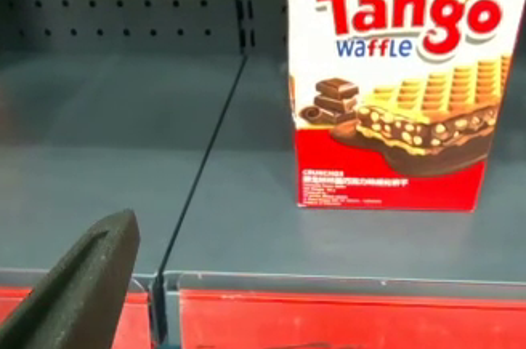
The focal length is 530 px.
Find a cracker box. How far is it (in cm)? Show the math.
Pixel: (401, 20)
Endpoints: (289, 84), (505, 84)
Span in pixels = 505 − 289 = 216 px
Physical span ≈ 10.2 cm
Depth = focal length × physical span ÷ span in pixels = 530 × 10.2 ÷ 216 = 25.0 cm
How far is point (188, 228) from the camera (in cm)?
28.8
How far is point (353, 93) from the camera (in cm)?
25.2
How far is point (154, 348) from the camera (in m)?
0.26
